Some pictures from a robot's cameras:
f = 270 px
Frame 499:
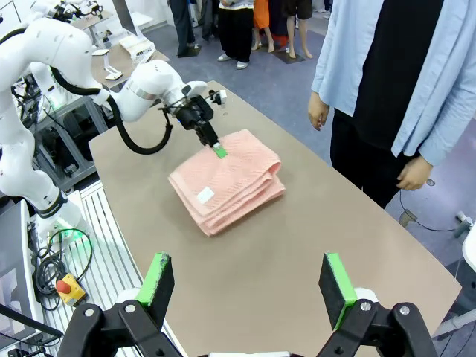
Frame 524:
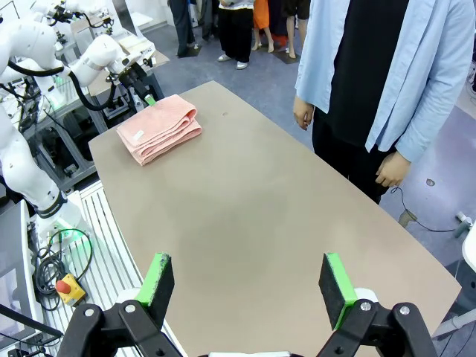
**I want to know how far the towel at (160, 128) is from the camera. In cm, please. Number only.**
84.3

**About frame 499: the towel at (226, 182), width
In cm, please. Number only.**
25.8

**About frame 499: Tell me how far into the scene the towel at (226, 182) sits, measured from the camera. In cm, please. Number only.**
64.7

